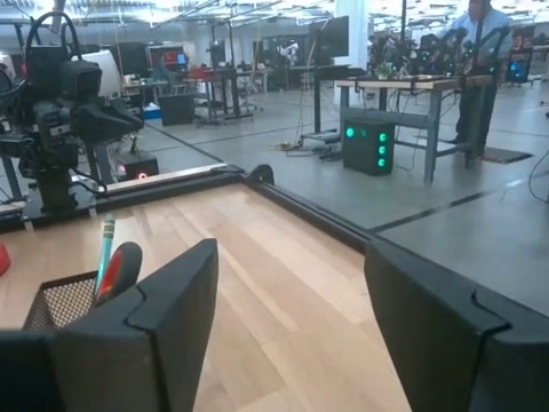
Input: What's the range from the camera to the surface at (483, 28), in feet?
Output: The depth is 11.5 feet.
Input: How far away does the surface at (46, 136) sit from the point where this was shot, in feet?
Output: It's 1.7 feet away.
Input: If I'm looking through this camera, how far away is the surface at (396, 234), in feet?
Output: Depth: 8.3 feet.
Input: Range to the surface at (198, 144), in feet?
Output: It's about 15.5 feet away.
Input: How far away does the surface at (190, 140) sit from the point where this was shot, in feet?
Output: 15.9 feet.
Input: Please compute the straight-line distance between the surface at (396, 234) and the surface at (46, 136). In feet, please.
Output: They're about 7.6 feet apart.
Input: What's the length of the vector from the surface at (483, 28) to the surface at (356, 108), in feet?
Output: It comes to 4.4 feet.
